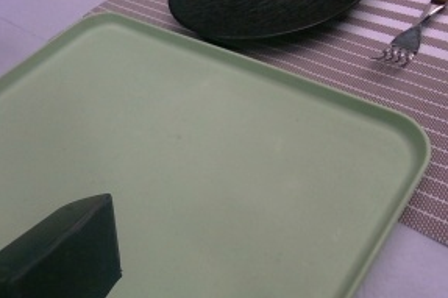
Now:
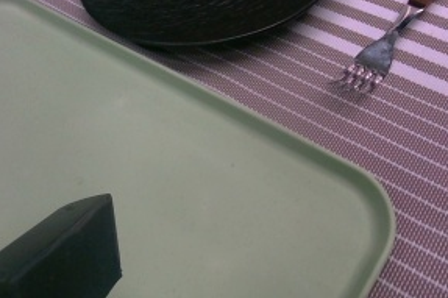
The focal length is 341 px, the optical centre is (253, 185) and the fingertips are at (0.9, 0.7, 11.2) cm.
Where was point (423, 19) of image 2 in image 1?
[444, 14]
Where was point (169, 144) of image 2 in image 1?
[245, 109]
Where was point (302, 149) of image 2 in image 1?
[352, 104]
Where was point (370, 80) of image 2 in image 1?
[404, 57]
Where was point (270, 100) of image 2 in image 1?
[323, 77]
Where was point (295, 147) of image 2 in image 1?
[346, 104]
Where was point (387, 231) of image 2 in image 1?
[424, 158]
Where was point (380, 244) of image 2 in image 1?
[418, 165]
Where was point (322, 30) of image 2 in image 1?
[360, 26]
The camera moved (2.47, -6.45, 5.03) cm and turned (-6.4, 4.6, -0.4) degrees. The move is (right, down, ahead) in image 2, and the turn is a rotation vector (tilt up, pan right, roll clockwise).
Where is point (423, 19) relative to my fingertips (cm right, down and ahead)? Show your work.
In image 1: (444, 14)
Lens distortion: small
Corrected for the turn = (444, 14) rotated by (6.4, -4.6, 0.4) degrees = (422, -27)
Disparity in y = -27 − 19 = -46 px
Pixels from centre = -27 − 185 = -212 px
Depth = (focal length × move down − pixels from centre × move ahead) / disparity = (341 × (-6.45) − (-212) × 5.03) / (-46) = (-2199.45 − (-1066.36)) / (-46) = -1133.09 / (-46) = 24.6 cm
Right of the camera ≈ 12.4 cm
Down from the camera ≈ -12.1 cm
Offset = (right, down, depth) − fingertips = (12.4, -12.1, 24.6) − (0.9, 0.7, 11.2) = (11.5, -12.8, 13.4) cm
Between the fingers? no
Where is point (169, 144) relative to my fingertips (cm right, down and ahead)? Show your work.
In image 1: (245, 109)
Lens distortion: small
Corrected for the turn = (245, 109) rotated by (6.4, -4.6, 0.4) degrees = (217, 67)
Disparity in y = 67 − 144 = -77 px
Pixels from centre = 67 − 185 = -118 px
Depth = (focal length × move down − pixels from centre × move ahead) / disparity = (341 × (-6.45) − (-118) × 5.03) / (-77) = (-2199.45 − (-593.54)) / (-77) = -1605.91 / (-77) = 20.9 cm
Right of the camera = (x − centre x) × depth / focal length = (169 − 253) × 20.9 / 341 = -5.1 cm
Down from the camera = (y − centre y) × depth / focal length = (144 − 185) × 20.9 / 341 = -2.5 cm
Offset = (right, down, depth) − fingertips = (-5.1, -2.5, 20.9) − (0.9, 0.7, 11.2) = (-6.0, -3.2, 9.7) cm
Between the fingers? no
